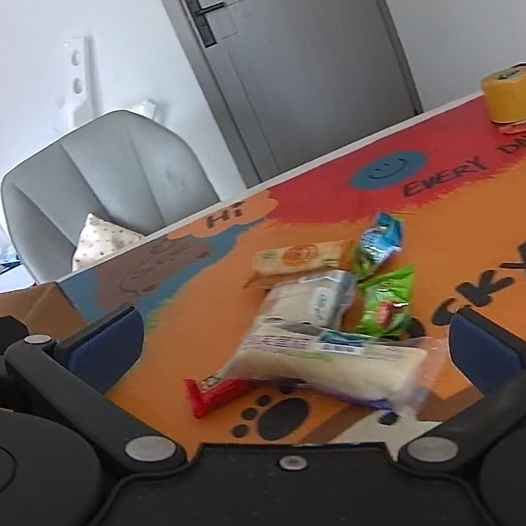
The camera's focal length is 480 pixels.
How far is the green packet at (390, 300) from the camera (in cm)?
32.3
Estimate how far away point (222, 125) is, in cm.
203.6
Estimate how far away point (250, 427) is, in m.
0.284
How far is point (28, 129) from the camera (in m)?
1.900
